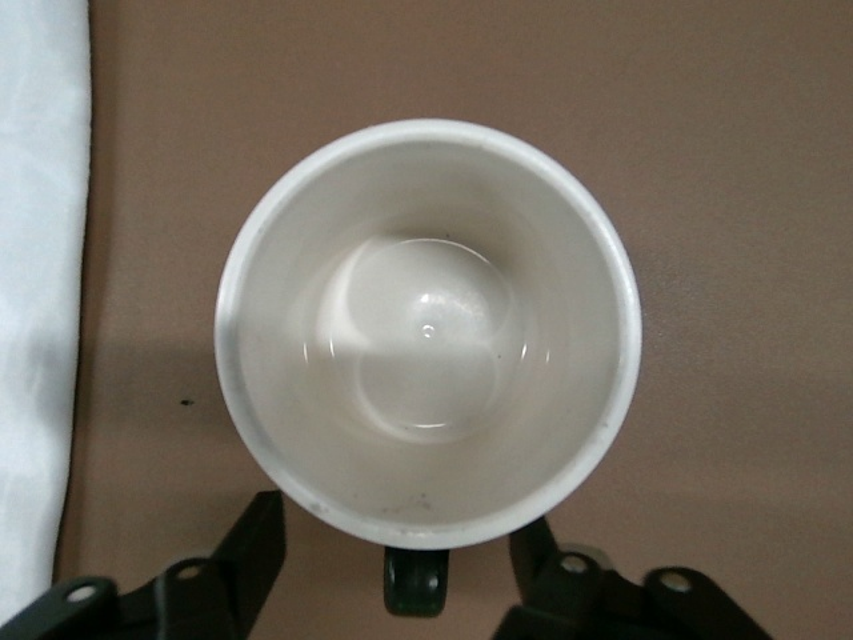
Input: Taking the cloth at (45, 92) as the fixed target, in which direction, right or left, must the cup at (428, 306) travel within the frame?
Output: left
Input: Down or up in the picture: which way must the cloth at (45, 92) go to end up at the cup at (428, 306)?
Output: down
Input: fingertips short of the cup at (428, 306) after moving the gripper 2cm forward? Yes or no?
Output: yes
